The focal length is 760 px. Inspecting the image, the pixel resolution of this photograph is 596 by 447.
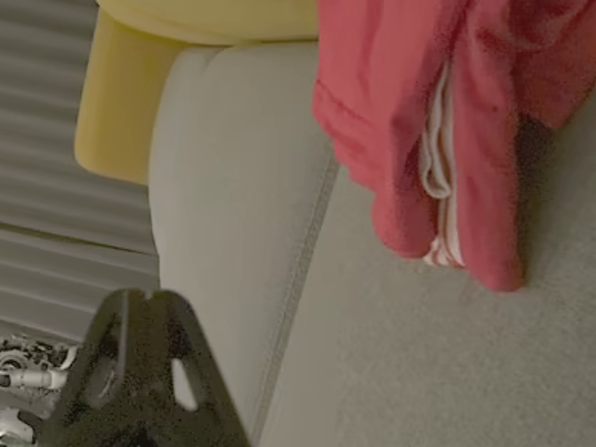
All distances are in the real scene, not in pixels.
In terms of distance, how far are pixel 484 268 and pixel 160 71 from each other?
110.51 inches

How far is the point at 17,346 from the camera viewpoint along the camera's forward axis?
3.126 meters

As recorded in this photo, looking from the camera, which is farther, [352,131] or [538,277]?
[352,131]

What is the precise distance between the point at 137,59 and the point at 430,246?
276.3 cm

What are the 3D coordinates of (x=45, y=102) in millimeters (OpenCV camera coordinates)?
(-1278, -628, 3730)

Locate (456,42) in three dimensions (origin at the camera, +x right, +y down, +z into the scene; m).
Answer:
(0.047, -0.056, 0.249)

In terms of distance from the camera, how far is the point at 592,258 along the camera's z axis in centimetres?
24.2

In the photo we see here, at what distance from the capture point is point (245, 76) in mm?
1187

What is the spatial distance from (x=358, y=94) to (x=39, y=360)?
9.990ft

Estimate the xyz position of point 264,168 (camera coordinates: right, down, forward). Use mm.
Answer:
(-37, -60, 830)

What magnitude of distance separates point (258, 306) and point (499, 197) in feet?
1.690

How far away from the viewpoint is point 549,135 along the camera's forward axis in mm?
272

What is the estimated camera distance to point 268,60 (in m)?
1.071

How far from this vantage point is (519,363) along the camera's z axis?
10.24 inches

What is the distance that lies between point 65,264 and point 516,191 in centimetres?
390.4

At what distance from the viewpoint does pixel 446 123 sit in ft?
0.863

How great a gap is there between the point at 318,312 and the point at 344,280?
0.053 meters

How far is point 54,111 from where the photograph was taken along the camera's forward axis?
3.750 m

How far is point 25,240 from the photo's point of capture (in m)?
3.860
